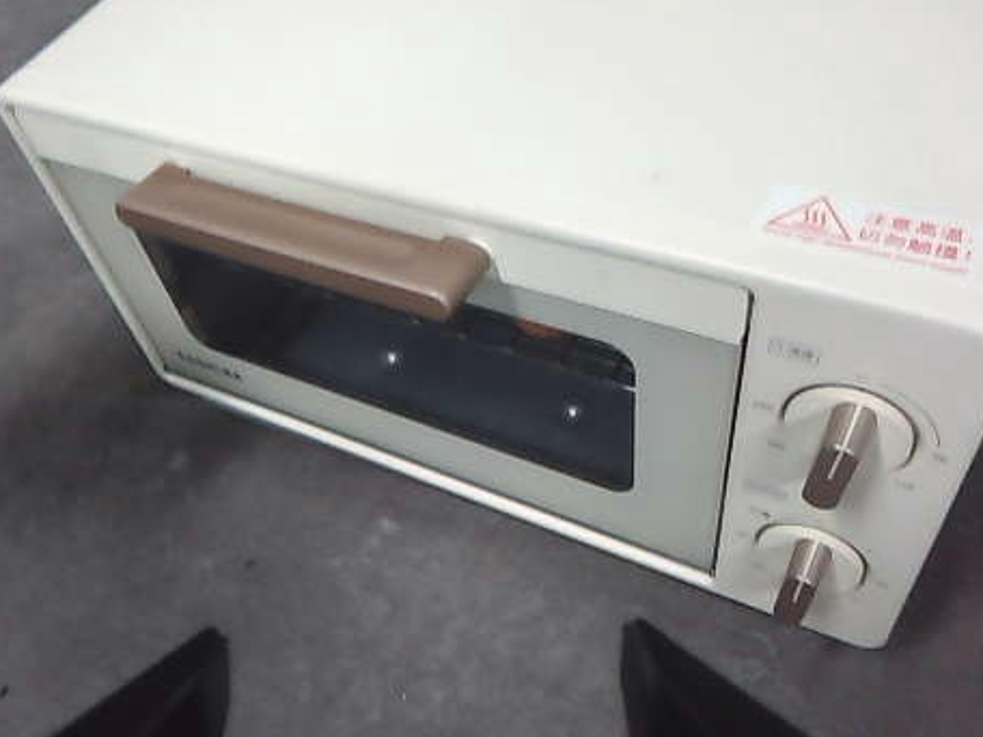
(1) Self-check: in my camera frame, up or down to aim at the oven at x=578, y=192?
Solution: up
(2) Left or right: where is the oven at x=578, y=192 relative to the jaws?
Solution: right
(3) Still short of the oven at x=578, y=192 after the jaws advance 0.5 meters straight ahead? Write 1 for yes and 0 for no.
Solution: 0
